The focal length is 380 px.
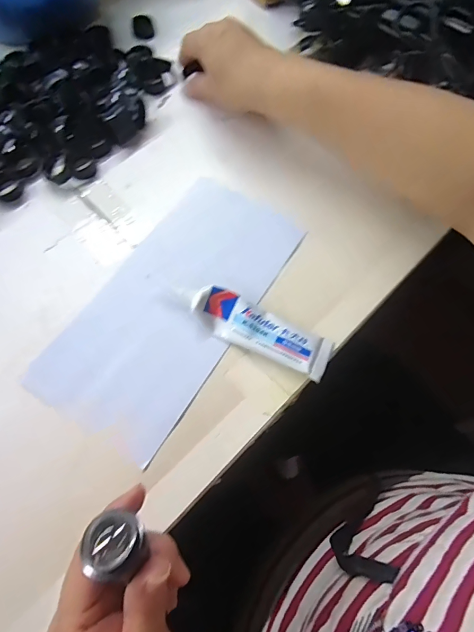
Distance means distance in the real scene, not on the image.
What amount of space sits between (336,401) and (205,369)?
33.0 centimetres

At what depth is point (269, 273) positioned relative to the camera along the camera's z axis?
1.080ft

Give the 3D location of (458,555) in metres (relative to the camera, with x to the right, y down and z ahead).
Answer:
(0.131, 0.142, 0.225)

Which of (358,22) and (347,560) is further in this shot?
(358,22)

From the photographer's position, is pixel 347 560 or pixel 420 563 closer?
pixel 420 563

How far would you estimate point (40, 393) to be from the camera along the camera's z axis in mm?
278

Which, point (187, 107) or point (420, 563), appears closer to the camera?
point (420, 563)

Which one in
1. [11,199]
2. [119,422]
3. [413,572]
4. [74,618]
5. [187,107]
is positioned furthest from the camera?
[187,107]

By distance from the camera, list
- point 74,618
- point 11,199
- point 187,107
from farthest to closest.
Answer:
point 187,107 > point 11,199 > point 74,618

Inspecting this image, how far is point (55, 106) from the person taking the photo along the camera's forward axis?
370 millimetres

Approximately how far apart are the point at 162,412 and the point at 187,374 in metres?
0.034

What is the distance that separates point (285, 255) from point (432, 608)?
25.9 cm

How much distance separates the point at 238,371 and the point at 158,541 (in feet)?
0.401

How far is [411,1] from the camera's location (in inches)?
14.82

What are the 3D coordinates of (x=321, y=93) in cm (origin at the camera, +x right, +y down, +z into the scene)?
(6.7, -17.6, 30.1)

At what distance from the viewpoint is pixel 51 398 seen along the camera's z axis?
0.278 m

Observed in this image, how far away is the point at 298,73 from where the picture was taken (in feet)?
0.982

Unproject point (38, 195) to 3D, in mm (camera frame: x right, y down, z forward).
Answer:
(-183, -112, 352)

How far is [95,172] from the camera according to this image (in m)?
0.368

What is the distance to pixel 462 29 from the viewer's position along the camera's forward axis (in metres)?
0.355

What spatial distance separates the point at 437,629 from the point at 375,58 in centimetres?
50.5

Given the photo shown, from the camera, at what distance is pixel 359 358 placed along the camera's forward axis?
21.89 inches

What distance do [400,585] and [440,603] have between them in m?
0.023
